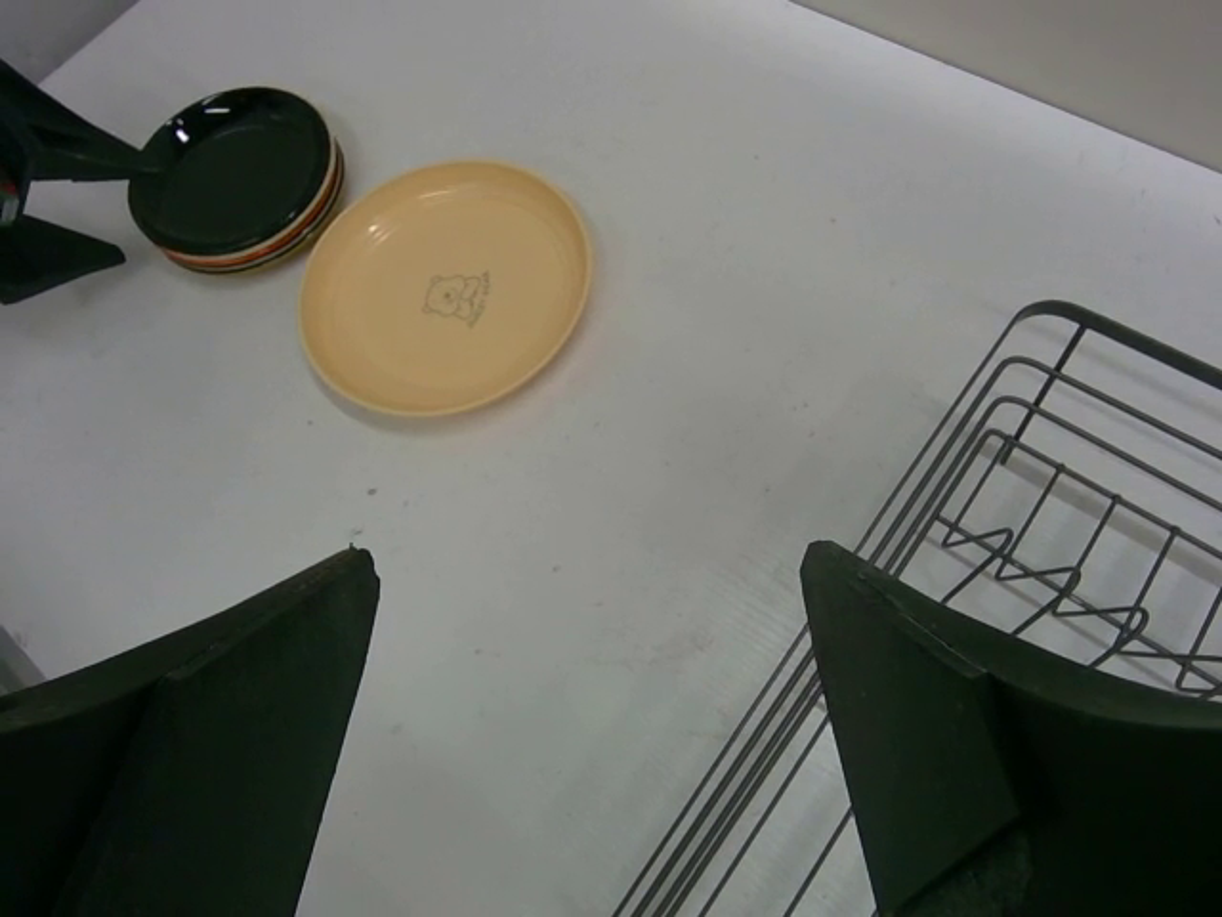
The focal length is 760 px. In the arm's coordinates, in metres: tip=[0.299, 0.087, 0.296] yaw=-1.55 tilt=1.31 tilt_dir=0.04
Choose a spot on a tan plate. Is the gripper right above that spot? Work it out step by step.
Tan plate: at (443, 291)
Going straight down, the gripper lands at: (663, 720)
Gap right in the image ≈ -0.138 m
Gap up in the image ≈ 0.282 m
Image right, in the arm's axes = (cos(yaw), sin(yaw)) = (cos(-1.55), sin(-1.55)) = (0.021, -1.000)
Image up, in the arm's axes = (-sin(yaw), cos(yaw)) = (1.000, 0.021)
Move = gap right × image right + gap up × image up = -0.138 × (0.021, -1.000) + 0.282 × (1.000, 0.021) = (0.279, 0.144) m
Target = tip + move = (0.299, 0.087) + (0.279, 0.144) = (0.578, 0.231) m
Length of the move = √(0.279² + 0.144²) = 0.314 m
Lined up (within 0.02 m)? 0.314 ≥ 0.02, so no
